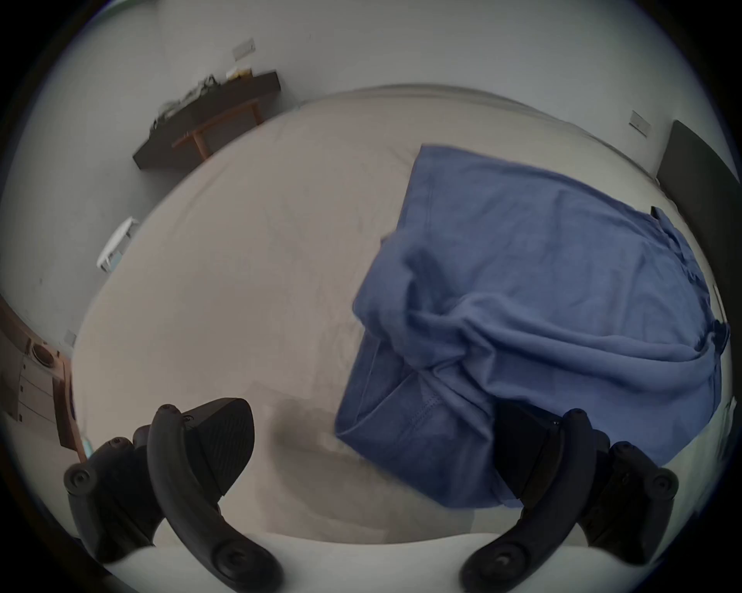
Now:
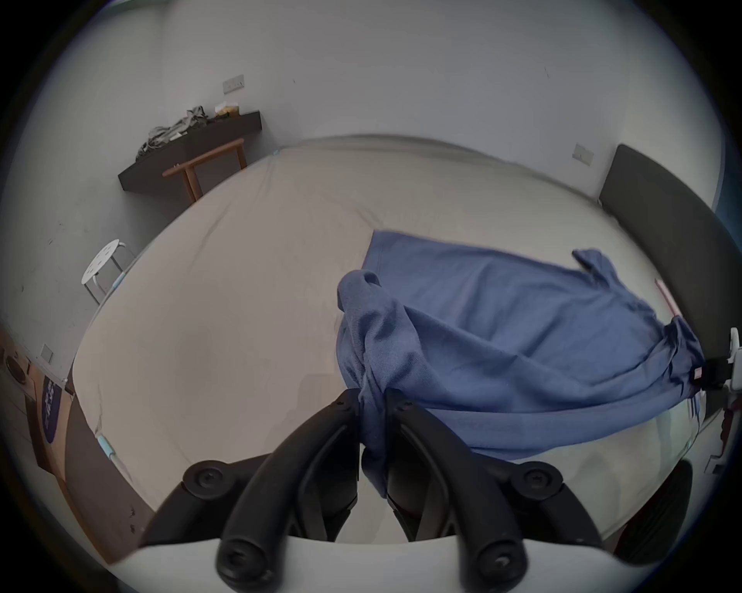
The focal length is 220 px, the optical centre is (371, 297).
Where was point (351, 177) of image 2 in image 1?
[381, 117]
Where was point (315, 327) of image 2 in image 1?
[297, 341]
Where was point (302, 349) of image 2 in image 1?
[271, 385]
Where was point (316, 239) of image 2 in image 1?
[323, 185]
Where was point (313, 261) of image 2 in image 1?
[313, 217]
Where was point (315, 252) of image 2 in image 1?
[320, 202]
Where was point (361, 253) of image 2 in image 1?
[395, 201]
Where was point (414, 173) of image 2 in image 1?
[462, 115]
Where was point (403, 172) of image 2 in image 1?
[448, 114]
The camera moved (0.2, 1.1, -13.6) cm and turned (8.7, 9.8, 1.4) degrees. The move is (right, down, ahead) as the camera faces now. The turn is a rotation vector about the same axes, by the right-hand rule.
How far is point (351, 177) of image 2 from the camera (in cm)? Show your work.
In image 1: (381, 117)
Lens distortion: too large to triangulate
Depth by eye ≈ 55.2 cm
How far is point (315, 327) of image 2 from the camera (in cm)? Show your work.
In image 1: (297, 341)
Lens distortion: small
Without the rotation = (297, 341) rotated by (-8.7, -9.8, -1.4) degrees = (249, 385)
Shift in x = 249 − 315 = -66 px
Pixels from centre = 249 − 371 = -122 px
Depth = (focal length × move right − pixels from centre × move ahead) ÷ shift = (220 × 0.2 − (-122) × (-13.6)) ÷ (-66) = (44 − 1659.2) ÷ (-66) = -1615.2 ÷ (-66) = 24.5 cm
